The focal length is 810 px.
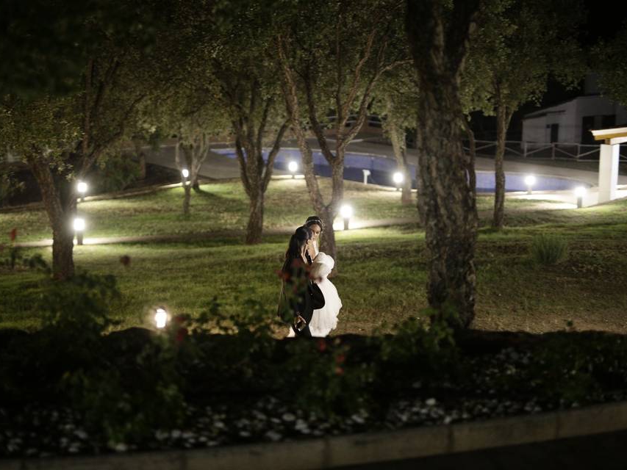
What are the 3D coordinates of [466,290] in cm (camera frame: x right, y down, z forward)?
(159, 58, 839)

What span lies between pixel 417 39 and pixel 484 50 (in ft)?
35.9

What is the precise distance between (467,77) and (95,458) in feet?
52.8

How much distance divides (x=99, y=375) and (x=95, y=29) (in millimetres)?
8127

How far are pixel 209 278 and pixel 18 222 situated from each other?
45.4ft

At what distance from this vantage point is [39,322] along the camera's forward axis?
40.8 ft

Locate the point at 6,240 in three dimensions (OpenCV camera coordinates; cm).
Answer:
(-866, 16, 2273)

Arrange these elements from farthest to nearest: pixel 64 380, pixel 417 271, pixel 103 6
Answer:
pixel 417 271, pixel 103 6, pixel 64 380

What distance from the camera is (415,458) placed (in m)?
5.41

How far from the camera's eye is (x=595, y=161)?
1671 inches

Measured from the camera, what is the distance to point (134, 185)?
38.0m

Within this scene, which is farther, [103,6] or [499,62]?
[499,62]

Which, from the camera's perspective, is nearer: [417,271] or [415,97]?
[417,271]

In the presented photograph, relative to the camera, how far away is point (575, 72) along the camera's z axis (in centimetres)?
2423

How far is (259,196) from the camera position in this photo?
22351 mm

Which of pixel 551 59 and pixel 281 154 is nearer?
pixel 551 59

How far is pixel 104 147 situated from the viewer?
15851mm

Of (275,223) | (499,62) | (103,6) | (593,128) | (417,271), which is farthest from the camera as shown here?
(593,128)

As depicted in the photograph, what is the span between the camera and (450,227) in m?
8.31

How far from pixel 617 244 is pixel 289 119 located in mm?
7337

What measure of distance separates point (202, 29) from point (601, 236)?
10.5 metres

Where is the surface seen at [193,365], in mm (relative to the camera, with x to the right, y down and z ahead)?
(-988, 1075, 6639)

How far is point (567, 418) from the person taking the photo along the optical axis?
5753mm
